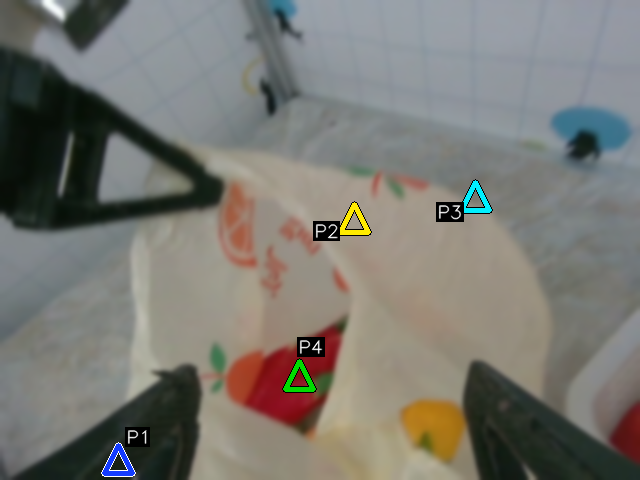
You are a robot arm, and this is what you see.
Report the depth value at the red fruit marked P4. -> about 340 millimetres
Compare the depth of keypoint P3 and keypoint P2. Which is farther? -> keypoint P3
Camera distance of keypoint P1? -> about 61 millimetres
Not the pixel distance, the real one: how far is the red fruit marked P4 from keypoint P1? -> about 291 millimetres
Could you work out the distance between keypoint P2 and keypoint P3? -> about 345 millimetres
